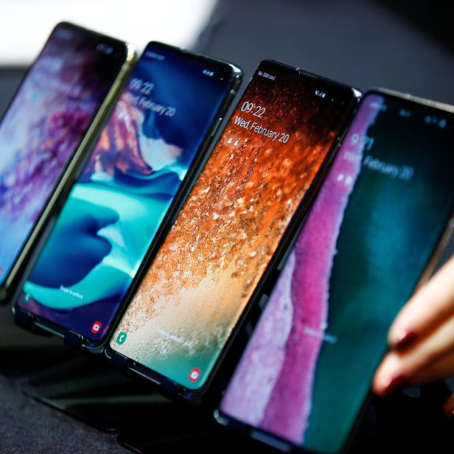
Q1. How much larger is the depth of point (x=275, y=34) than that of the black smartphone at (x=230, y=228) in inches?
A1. 6.2 in.

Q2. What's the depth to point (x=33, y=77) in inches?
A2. 18.8 in.

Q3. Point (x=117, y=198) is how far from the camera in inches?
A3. 16.9 in.

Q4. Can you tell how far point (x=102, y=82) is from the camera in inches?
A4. 18.0 in.

